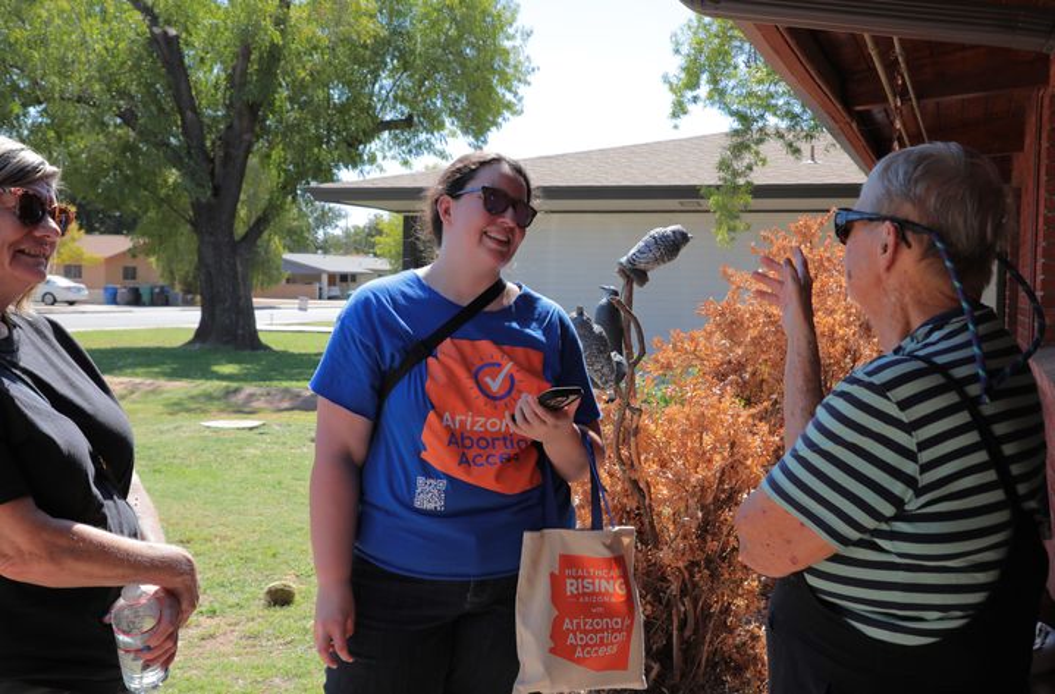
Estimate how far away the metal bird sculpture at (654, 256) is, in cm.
358.2
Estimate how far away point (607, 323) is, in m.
4.59
